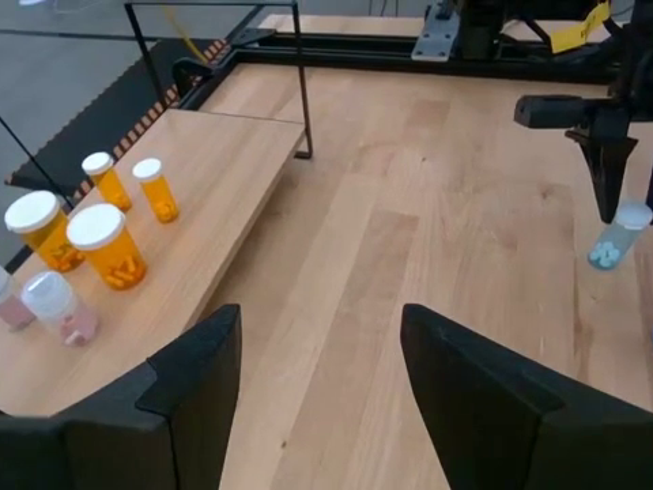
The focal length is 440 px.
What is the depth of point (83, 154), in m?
2.13
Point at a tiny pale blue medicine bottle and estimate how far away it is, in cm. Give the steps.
Pixel: (634, 215)
Opposite edges: (594, 267), (642, 204)
Size in the image = sqrt((642 - 594)^2 + (267 - 204)^2) = 79 px
Actual size ≈ 6.5 cm
Depth = focal length * actual size / size in the image = 440 * 6.5 / 79 = 36.2 cm
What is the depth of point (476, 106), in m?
0.56
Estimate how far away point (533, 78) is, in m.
0.57
